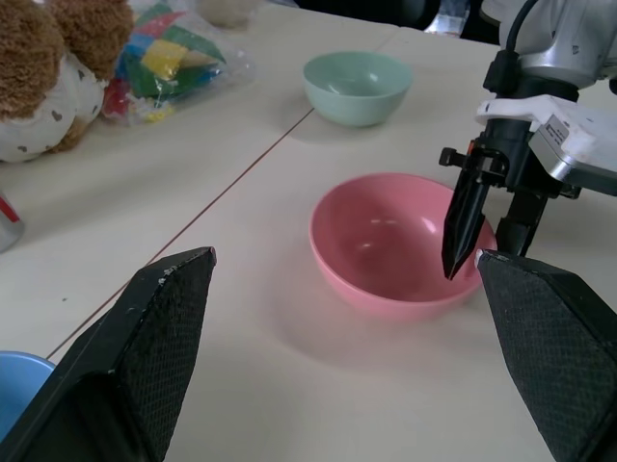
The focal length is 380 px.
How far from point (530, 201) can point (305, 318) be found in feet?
0.528

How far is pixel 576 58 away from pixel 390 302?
0.173m

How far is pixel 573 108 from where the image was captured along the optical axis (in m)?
0.187

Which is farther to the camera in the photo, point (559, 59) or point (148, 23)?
point (148, 23)

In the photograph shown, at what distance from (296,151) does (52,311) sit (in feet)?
0.842

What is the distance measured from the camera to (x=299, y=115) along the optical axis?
45.0 centimetres

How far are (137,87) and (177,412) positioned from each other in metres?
0.431

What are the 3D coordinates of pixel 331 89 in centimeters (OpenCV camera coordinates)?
(2.8, -17.0, 45.4)

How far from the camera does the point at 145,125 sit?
1.391 feet

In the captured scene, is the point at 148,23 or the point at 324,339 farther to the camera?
the point at 148,23

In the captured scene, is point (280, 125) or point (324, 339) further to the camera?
point (280, 125)

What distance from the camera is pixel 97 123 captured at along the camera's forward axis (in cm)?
42.6

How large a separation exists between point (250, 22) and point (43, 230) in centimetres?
44.6

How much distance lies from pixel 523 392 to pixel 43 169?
428mm

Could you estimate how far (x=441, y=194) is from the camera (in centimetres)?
27.7

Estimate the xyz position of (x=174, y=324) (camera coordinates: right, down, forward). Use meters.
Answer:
(-0.026, 0.018, 0.073)

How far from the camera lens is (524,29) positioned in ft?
0.733

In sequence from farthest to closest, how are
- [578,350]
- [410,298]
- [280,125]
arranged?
[280,125]
[410,298]
[578,350]

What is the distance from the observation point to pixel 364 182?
11.39 inches

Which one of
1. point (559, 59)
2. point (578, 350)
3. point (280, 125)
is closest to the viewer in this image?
point (578, 350)

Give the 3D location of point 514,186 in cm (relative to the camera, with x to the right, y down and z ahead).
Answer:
(12.0, -2.7, 22.1)

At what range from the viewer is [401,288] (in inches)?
10.63

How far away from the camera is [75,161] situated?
37.8 cm
